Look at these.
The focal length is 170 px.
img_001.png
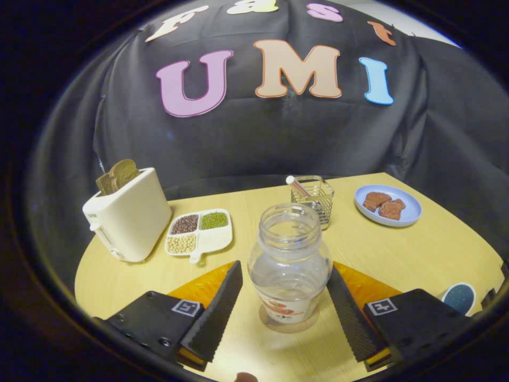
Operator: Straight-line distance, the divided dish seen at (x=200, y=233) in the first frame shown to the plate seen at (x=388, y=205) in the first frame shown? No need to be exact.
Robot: 465 millimetres
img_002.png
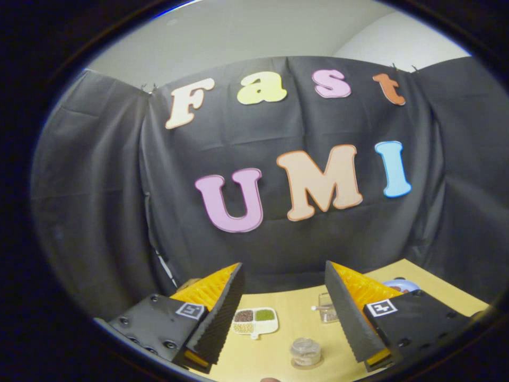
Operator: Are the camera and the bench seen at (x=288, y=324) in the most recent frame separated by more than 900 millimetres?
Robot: nope
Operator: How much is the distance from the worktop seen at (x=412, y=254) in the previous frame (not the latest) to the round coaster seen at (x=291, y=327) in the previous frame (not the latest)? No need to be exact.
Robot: 277 millimetres
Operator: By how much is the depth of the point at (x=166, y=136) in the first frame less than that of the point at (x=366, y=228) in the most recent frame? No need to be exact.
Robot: 103 millimetres
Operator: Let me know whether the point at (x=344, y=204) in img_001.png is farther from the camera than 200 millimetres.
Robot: yep
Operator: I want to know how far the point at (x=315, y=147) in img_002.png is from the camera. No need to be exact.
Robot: 701 millimetres
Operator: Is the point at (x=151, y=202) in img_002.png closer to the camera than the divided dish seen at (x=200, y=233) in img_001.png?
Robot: nope
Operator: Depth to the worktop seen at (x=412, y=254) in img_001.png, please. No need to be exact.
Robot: 209 millimetres
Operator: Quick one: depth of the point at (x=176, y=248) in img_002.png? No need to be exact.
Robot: 763 millimetres
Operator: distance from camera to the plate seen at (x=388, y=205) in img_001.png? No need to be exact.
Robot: 353 millimetres
